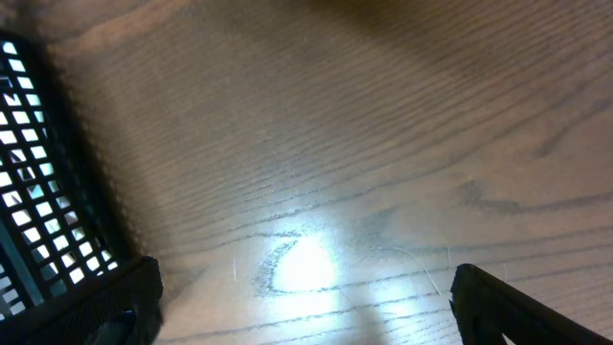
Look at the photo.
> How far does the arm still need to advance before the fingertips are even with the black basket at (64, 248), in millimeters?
That'd be 91mm.
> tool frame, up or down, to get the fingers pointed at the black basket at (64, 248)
It's down in the gripper's frame.
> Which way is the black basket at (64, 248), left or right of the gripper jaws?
Left, judging by the image.
